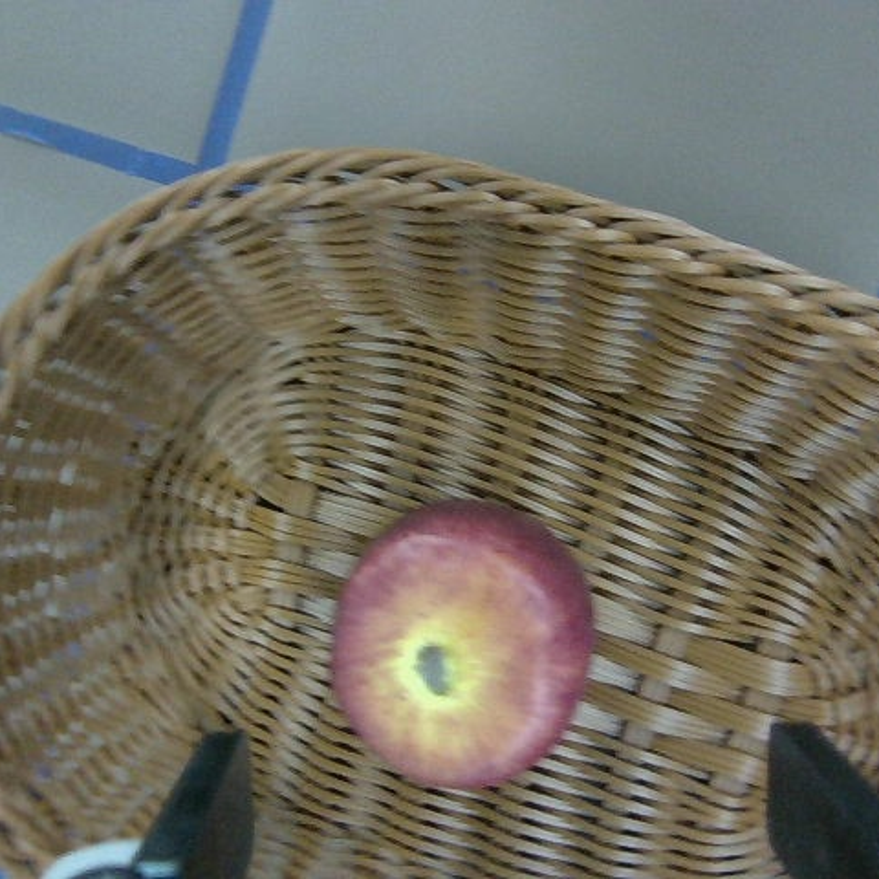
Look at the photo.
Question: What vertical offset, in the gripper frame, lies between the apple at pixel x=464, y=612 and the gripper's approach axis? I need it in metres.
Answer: 0.004 meters up

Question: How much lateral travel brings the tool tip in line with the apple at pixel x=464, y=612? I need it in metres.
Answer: 0.006 meters to the left

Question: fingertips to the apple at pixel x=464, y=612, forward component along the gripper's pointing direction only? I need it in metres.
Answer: 0.067 meters

